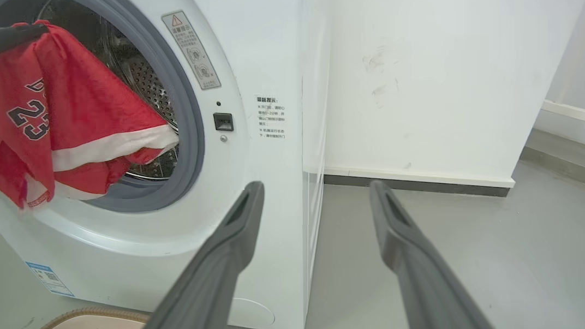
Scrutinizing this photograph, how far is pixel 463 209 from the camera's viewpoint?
88.0cm

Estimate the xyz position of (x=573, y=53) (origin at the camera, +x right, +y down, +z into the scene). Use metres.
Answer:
(1.191, -0.475, 1.012)

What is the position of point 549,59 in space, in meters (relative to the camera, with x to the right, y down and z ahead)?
(0.719, -0.297, 0.681)

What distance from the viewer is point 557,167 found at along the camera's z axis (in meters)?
1.023

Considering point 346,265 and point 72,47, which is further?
point 346,265

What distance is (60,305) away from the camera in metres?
0.635

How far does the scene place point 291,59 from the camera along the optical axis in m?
0.265

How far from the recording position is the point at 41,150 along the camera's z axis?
290 millimetres

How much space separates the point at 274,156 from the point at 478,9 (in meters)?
0.730

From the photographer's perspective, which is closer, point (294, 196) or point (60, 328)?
point (294, 196)

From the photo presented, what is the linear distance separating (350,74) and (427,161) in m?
0.405

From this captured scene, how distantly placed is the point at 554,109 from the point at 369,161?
0.981 m

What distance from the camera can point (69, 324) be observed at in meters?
0.467

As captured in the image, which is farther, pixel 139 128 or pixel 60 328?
pixel 60 328

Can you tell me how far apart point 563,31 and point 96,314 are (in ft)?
4.087

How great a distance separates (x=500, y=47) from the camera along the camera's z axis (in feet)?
2.278

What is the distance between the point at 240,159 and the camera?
0.357 metres

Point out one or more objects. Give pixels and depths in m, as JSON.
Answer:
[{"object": "red warning triangle", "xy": [177, 21], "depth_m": 0.286}, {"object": "blue label", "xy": [47, 277], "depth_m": 0.595}]
